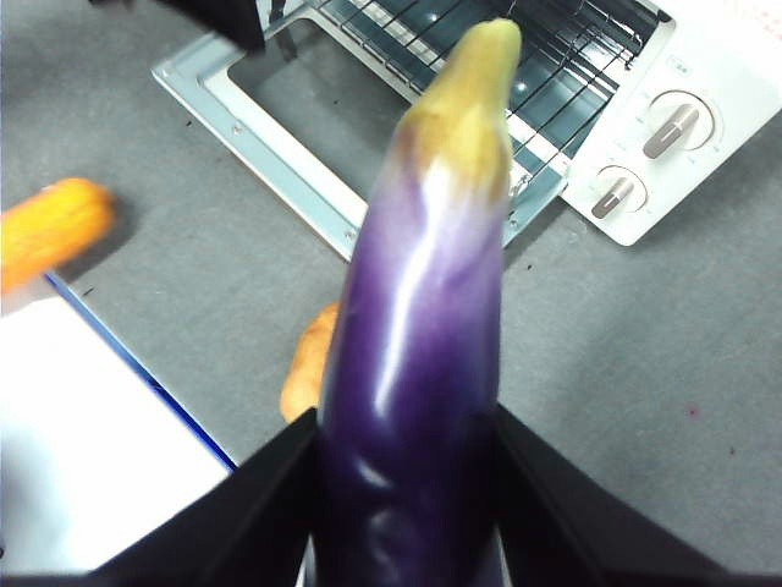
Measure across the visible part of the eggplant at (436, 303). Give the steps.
Actual size ~ 2.8 cm
Edge pixels: (340, 300), (499, 306)
Size in pixels = sqrt((499 - 340)**2 + (306 - 300)**2) = 159 px
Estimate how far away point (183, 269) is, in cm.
41.5
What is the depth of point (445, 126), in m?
0.092
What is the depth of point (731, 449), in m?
0.398
